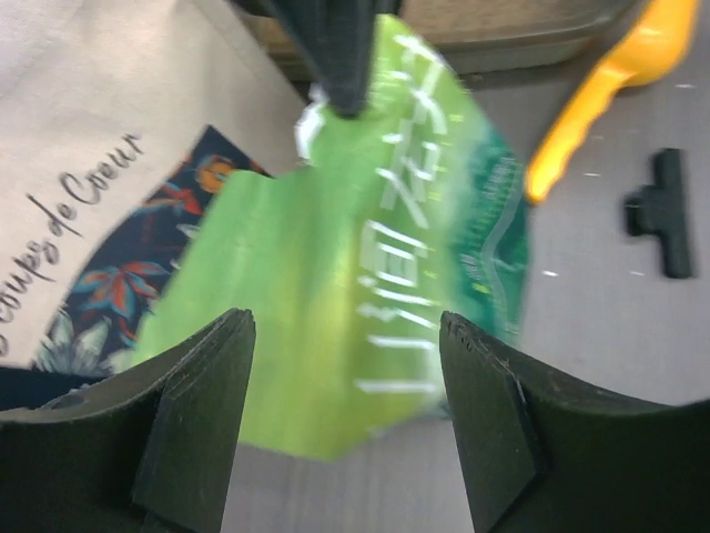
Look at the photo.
What's the distance to the surface at x=188, y=181 from the camera position?
257 millimeters from the camera.
What's the as-the-crow-flies distance from the surface at x=581, y=339 to the surface at x=229, y=274?
Estimated: 268 millimeters.
Give me the depth of the surface at x=680, y=331.
Somewhere near 315 millimeters.
Check whether the distance from the camera to the surface at x=584, y=50 is below 800 millimeters. (Y/N)
Y
From the camera's point of view, is the surface at x=214, y=168 or the surface at x=352, y=143 farther away?
Probably the surface at x=214, y=168.
